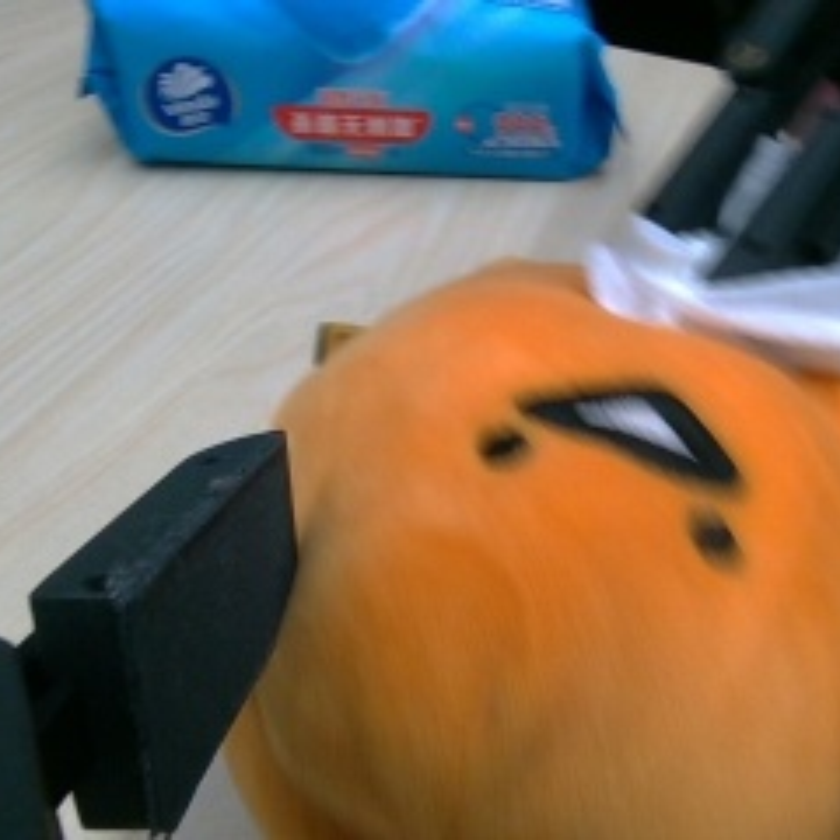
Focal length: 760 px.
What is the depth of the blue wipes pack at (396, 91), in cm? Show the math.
Real size ≈ 20.6 cm
Opposite edges: (85, 91), (614, 91)
Size in the image = 614 - 85 = 529 px
Distance = focal length · real size / size in the image = 760 · 20.6 / 529 = 29.6 cm
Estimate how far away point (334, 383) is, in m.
0.12
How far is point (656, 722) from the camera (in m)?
0.08
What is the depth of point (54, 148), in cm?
32.0
